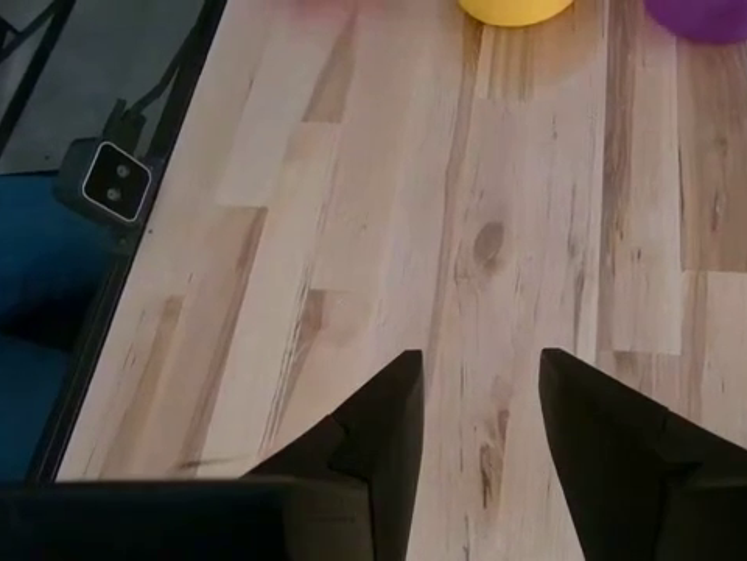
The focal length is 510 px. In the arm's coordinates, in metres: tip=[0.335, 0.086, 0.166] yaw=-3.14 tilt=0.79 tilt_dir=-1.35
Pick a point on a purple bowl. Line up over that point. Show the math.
Purple bowl: pixel (702, 22)
Where the gripper would land: (533, 448)
Offset right in the picture ≈ 0.124 m
Offset up in the picture ≈ 0.252 m
Picture right, in the arm's axes = (cos(yaw), sin(yaw)) = (cos(-3.14), sin(-3.14)) = (-1.000, -0.002)
Picture up, in the arm's axes = (-sin(yaw), cos(yaw)) = (0.002, -1.000)
Move = offset right × picture right + offset up × picture up = 0.124 × (-1.000, -0.002) + 0.252 × (0.002, -1.000) = (-0.123, -0.252) m
Goal = tip + move = (0.335, 0.086) + (-0.123, -0.252) = (0.212, -0.166) m
Length of the move = √((-0.123)² + (-0.252)²) = 0.280 m
Already lined up (within 0.02 m)? 0.280 ≥ 0.02, so no
